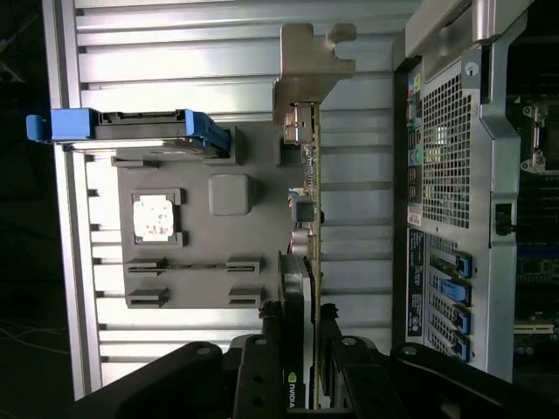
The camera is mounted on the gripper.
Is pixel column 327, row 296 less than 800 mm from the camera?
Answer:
yep
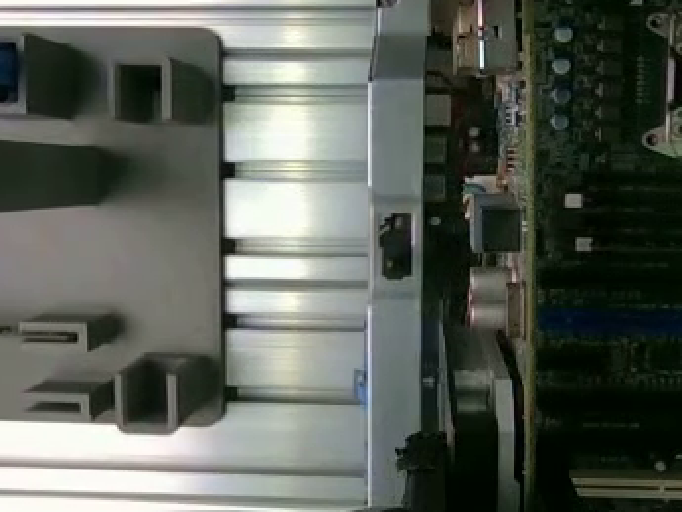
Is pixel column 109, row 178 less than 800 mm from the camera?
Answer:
yep
